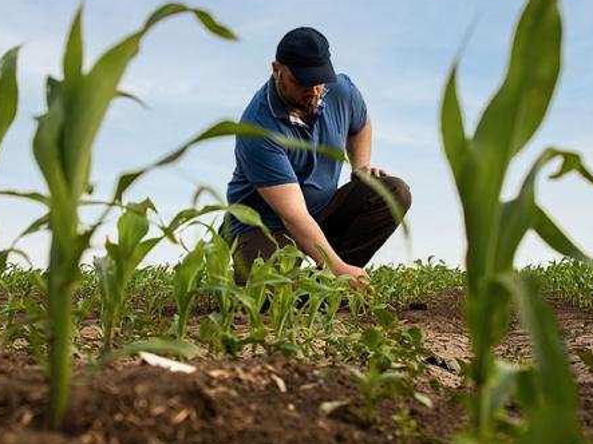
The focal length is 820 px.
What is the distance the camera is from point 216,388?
1.87 m

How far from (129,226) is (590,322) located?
147 inches

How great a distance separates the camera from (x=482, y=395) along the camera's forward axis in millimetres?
1452

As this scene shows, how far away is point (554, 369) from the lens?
1.14 m

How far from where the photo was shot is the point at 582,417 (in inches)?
97.1

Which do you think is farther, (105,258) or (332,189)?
(332,189)

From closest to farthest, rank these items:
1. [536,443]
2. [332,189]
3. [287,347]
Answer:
[536,443]
[287,347]
[332,189]

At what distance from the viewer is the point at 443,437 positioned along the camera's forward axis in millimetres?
2062

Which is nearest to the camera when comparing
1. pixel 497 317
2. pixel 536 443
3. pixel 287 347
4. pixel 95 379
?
pixel 536 443

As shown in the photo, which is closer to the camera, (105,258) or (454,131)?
(454,131)

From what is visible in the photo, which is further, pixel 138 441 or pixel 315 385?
pixel 315 385

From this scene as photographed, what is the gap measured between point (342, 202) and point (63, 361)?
4538 millimetres

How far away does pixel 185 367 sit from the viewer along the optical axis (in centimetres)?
210

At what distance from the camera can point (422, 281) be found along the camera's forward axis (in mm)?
6991

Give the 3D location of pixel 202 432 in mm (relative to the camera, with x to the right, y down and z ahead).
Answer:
(-180, 406, 1592)

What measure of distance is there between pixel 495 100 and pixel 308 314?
6.45 ft

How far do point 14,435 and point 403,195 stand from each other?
4.66 meters

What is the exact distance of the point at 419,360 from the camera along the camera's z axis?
118 inches

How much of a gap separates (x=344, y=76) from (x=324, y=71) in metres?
1.29

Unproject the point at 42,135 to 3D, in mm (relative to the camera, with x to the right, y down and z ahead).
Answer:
(-446, -152, 1465)

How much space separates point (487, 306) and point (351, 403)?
687mm

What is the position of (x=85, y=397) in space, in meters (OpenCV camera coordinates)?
(-0.38, 0.32, 1.51)

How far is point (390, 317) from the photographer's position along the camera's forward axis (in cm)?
302
